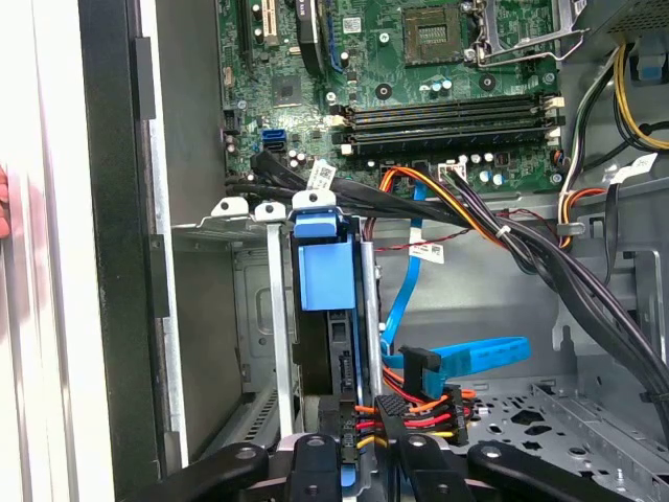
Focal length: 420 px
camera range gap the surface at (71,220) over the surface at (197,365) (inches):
4.5
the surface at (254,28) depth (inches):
12.0
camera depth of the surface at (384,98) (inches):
11.9
